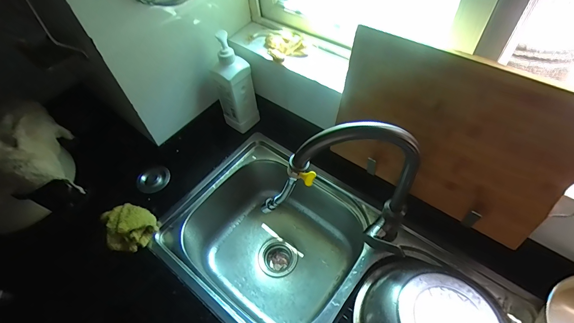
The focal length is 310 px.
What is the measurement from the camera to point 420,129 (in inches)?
22.03

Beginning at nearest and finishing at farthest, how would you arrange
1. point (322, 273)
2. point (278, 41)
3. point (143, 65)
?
point (143, 65), point (278, 41), point (322, 273)

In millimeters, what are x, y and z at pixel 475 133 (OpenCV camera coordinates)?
(309, -46, 515)

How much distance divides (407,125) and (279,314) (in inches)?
22.40

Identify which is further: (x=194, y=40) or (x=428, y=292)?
(x=194, y=40)

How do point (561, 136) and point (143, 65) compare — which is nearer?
point (561, 136)

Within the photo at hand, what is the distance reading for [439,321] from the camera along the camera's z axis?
1.722ft

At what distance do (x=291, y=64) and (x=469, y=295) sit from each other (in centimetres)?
59.1

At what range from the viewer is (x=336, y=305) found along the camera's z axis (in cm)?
64.5

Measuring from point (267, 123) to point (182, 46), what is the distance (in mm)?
307

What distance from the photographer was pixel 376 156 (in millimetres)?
649

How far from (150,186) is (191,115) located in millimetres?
219

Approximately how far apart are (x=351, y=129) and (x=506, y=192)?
0.982 ft

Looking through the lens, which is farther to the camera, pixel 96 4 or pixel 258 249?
pixel 258 249

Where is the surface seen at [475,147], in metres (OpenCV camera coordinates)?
(0.314, -0.024, 0.524)

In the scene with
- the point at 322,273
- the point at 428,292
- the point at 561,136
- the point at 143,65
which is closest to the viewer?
the point at 561,136

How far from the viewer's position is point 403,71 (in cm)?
52.2

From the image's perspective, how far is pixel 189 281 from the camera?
699 mm

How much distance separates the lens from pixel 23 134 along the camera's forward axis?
679 mm

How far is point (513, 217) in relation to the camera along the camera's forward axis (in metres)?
0.534

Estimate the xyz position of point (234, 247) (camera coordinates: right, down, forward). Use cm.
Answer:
(-15.4, 25.4, 92.6)

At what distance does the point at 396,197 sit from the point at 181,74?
0.606 m

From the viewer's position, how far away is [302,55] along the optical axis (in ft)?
2.481
